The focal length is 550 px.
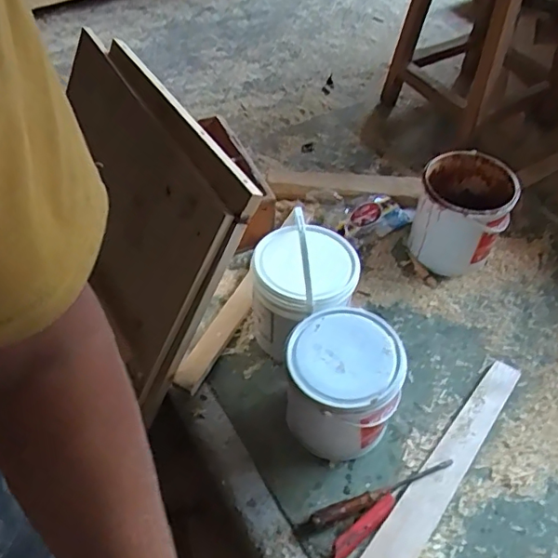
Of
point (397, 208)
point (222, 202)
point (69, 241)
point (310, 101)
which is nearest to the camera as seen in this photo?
point (69, 241)

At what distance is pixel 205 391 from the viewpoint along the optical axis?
102.6cm

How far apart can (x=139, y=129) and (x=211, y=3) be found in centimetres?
166.3

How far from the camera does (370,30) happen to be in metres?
2.03

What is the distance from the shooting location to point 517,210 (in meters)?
1.26

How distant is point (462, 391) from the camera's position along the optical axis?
3.317 feet

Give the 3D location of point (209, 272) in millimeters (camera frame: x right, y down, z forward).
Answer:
(-112, -11, 894)

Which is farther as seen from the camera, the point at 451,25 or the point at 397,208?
the point at 451,25

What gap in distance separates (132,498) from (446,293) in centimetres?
94.0

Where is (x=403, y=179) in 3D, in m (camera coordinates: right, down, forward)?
(0.295, -0.235, 1.313)

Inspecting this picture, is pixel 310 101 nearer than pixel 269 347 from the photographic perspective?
No

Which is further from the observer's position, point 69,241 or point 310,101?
point 310,101

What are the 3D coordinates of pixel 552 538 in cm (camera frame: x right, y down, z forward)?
(42.1, 39.9, 84.9)

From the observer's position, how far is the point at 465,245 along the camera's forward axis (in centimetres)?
111.6

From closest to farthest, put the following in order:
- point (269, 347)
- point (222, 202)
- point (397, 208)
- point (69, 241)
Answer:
point (69, 241) → point (222, 202) → point (269, 347) → point (397, 208)

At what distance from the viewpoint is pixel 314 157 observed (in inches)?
58.37

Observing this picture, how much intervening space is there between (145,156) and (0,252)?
787 mm

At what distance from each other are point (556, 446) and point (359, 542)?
1.241ft

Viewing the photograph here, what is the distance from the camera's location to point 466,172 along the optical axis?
3.883 ft

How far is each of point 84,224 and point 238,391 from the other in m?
0.77

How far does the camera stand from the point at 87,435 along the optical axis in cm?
31.3

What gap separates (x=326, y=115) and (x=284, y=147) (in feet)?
0.73

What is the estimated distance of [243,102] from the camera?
1.70m
